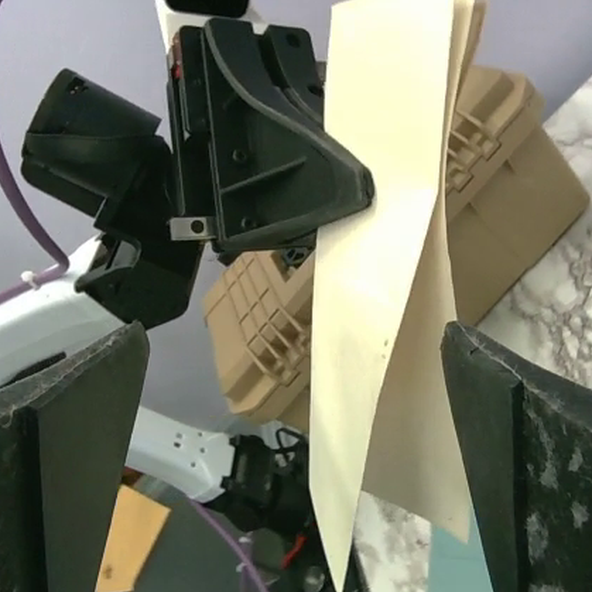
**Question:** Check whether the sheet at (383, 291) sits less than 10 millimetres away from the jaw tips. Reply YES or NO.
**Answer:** NO

